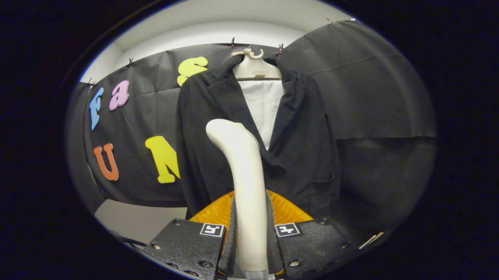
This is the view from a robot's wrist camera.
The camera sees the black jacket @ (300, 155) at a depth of 26.9 centimetres.
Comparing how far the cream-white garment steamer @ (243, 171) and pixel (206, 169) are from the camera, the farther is pixel (206, 169).
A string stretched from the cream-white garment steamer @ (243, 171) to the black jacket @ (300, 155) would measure 19.0 centimetres.
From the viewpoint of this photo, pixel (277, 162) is 25.1 centimetres away.
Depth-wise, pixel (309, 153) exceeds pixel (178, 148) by 4.0 centimetres.
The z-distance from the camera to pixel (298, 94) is 26.5 centimetres.
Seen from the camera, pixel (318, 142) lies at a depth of 28.0 centimetres.
